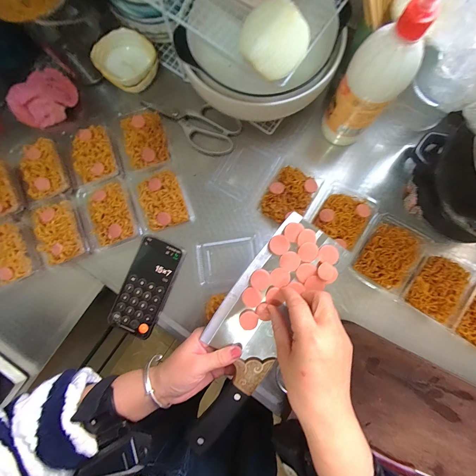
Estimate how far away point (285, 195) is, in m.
0.419
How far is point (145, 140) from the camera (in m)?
0.440
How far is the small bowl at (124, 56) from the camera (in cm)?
44.5
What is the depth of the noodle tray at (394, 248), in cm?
41.4
